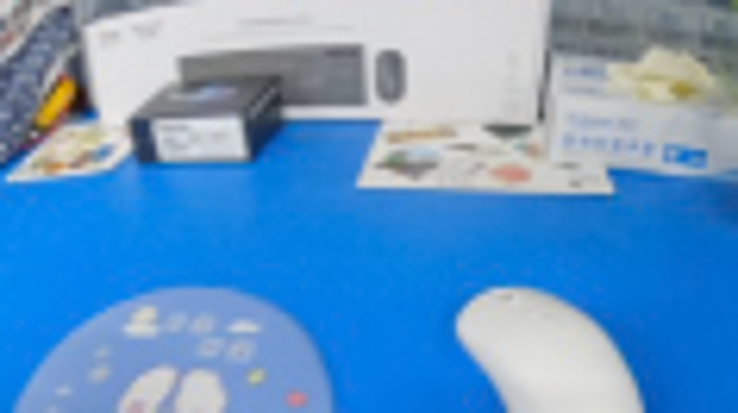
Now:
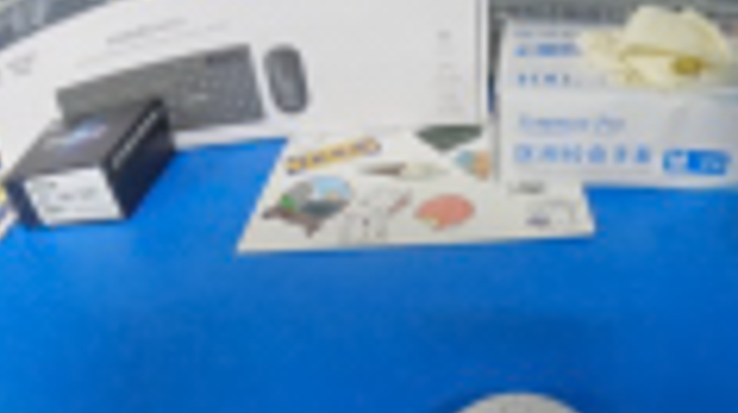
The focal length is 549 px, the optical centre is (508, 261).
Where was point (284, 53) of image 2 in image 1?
[391, 55]
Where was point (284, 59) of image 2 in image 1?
[390, 60]
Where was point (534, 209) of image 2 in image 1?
[572, 178]
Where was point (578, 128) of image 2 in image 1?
[606, 125]
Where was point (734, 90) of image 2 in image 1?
[712, 108]
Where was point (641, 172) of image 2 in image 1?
[646, 159]
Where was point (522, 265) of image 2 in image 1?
[565, 208]
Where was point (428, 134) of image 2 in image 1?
[492, 128]
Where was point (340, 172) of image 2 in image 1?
[429, 145]
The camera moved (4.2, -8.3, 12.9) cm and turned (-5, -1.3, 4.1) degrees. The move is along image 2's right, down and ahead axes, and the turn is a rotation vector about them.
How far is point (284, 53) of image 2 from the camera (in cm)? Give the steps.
Same point in image 1: (391, 55)
Lens distortion: too large to triangulate
Depth by eye ~ 34.1 cm
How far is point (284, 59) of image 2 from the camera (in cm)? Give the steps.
Same point in image 1: (390, 60)
Lens distortion: too large to triangulate
Depth by eye ~ 34.4 cm
